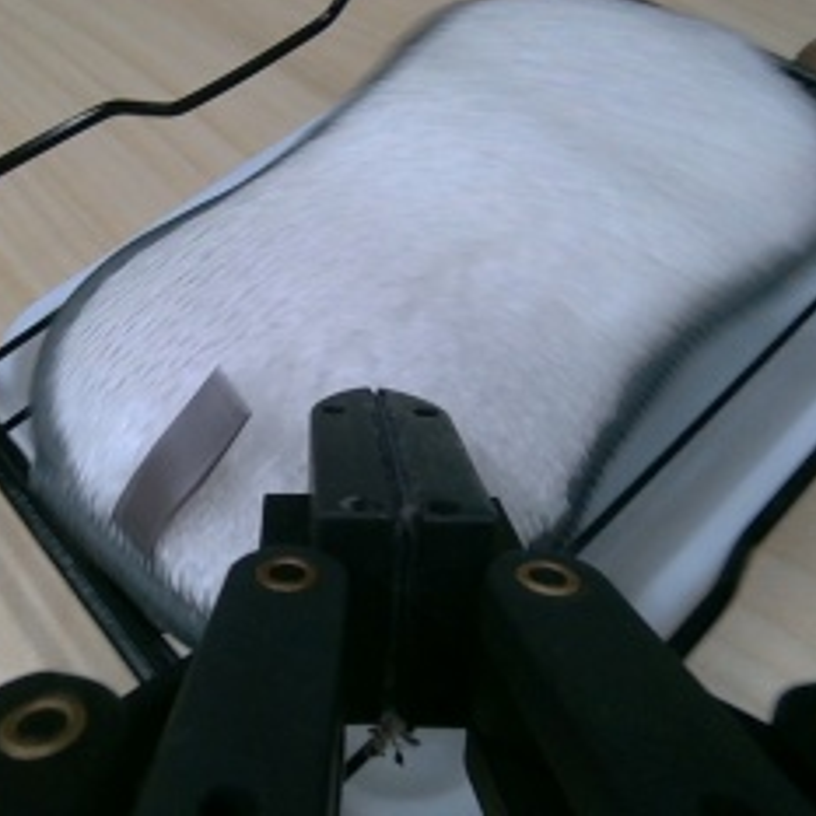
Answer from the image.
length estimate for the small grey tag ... 2.3 centimeters.
